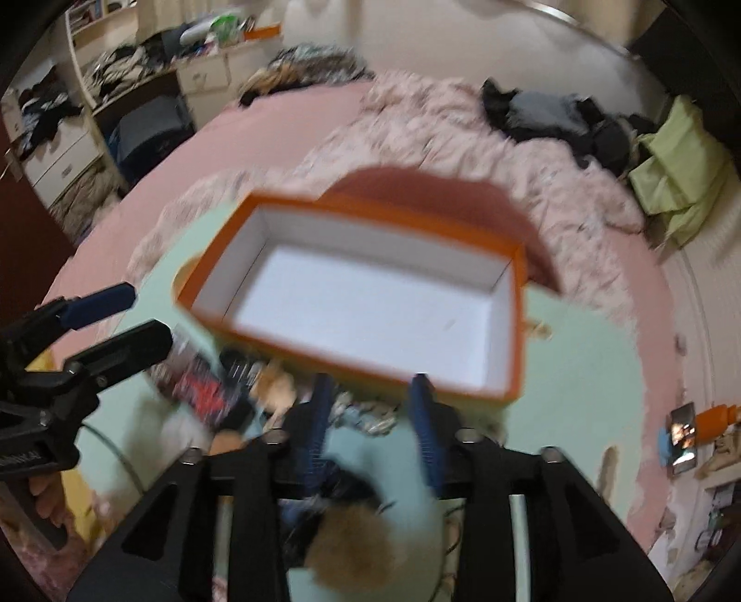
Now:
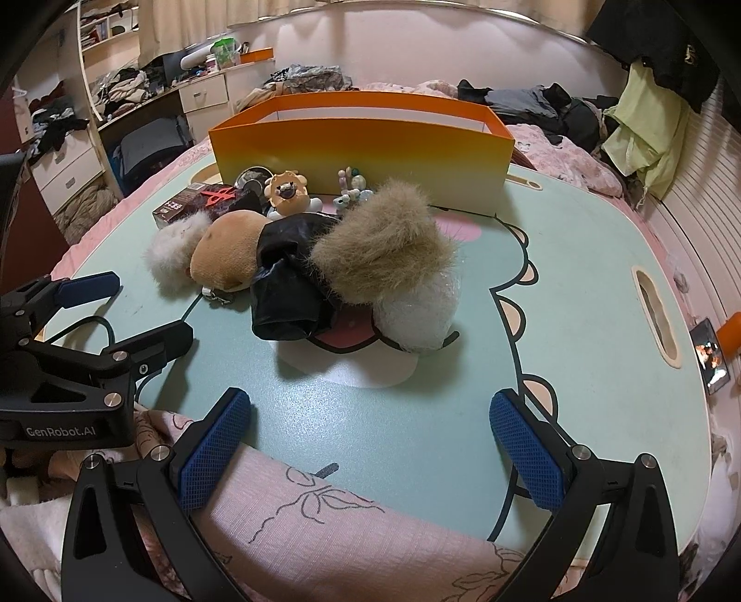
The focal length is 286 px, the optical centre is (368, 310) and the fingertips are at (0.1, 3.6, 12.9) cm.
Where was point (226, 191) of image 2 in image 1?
[212, 390]
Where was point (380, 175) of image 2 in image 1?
[370, 383]
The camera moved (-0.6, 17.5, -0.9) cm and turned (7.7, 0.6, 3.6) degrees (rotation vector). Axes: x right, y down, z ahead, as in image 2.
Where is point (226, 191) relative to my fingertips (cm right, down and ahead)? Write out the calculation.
Same point in image 1: (212, 390)
Lens distortion: too large to triangulate
Depth by eye ≈ 17.4 cm
Right of the camera ≈ -10.2 cm
Down from the camera ≈ -8.6 cm
From the fingertips = (right, down, depth) − fingertips = (-10.2, -8.6, 17.4) − (0.1, 3.6, 12.9) = (-10.3, -12.2, 4.5) cm
Between the fingers? no
